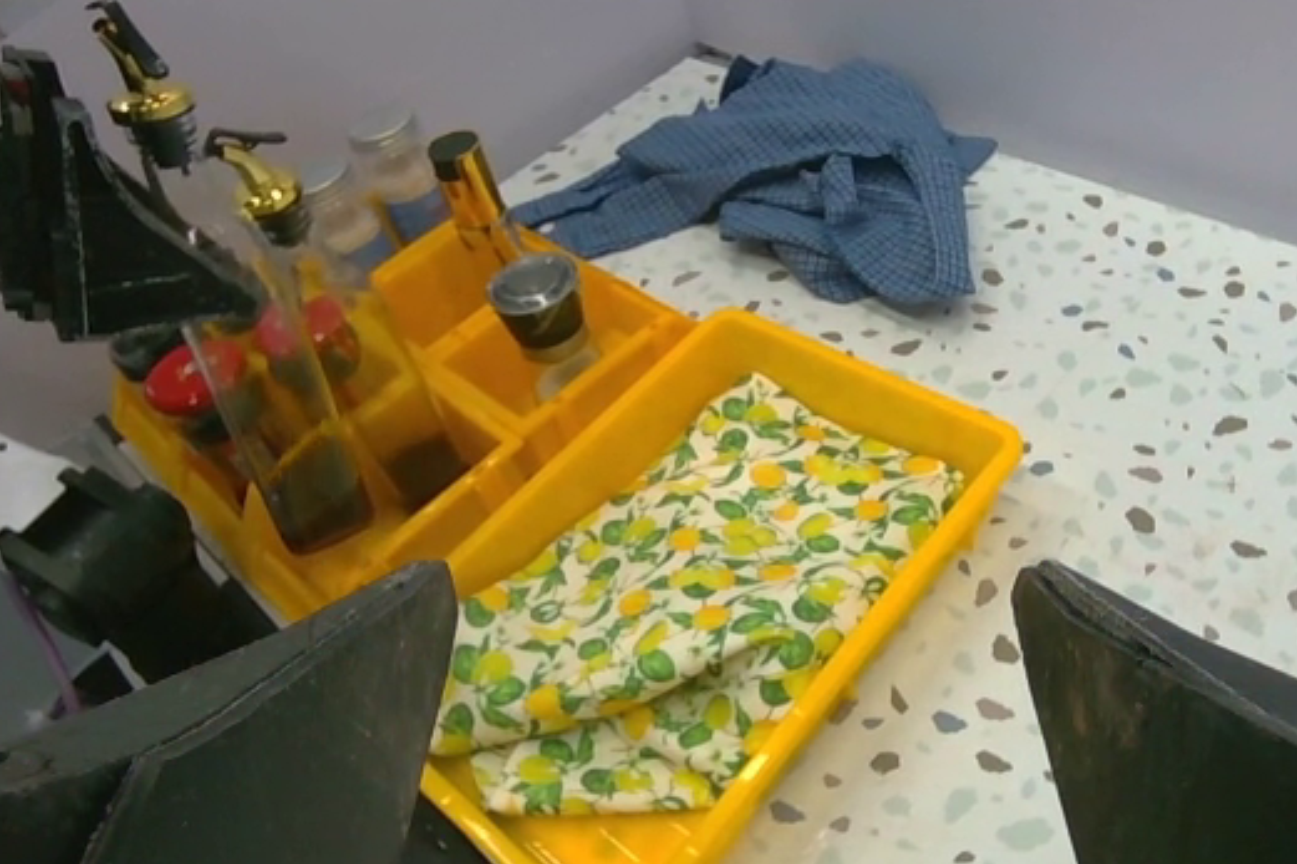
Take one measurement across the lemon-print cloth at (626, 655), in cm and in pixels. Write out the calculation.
True size ≈ 32.7 cm
Endpoints: (505, 809), (817, 415)
Size in pixels = √((817 - 505)² + (809 - 415)²) = 503 px
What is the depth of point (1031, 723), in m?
0.536
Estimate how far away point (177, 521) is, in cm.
58.2
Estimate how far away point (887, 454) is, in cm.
65.5
